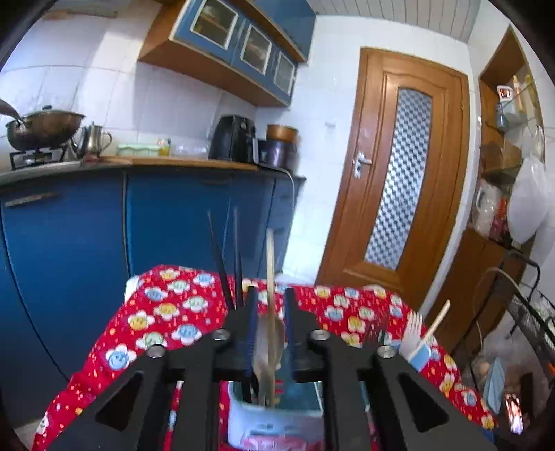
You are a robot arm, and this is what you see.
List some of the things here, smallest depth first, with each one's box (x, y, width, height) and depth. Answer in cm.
fork: [398, 311, 24, 49]; 16.8 cm
wooden door: [126, 170, 106, 104]; 64.1 cm
wooden door: [223, 173, 51, 105]; 104.3 cm
black air fryer: [208, 115, 50, 49]; 105.8 cm
wooden door: [317, 49, 152, 259]; 124.9 cm

